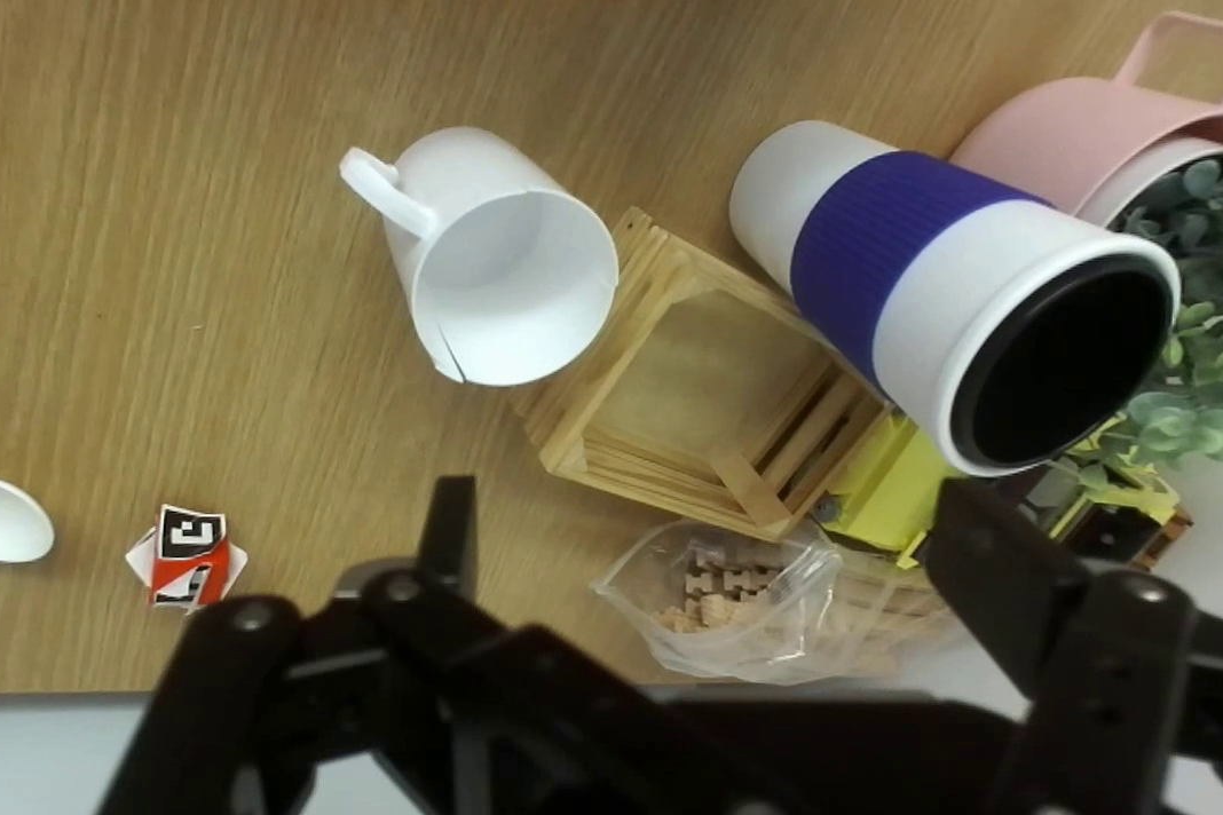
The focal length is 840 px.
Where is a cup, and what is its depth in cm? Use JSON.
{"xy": [500, 244], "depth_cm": 32.9}
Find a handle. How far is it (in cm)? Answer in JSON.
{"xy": [368, 175], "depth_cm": 26.1}
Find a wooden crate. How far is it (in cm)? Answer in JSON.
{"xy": [709, 412], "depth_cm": 45.9}
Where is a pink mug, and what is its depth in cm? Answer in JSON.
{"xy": [1071, 129], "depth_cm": 38.1}
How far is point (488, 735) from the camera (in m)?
0.093
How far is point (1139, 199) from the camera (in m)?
0.352
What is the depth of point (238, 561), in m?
0.385
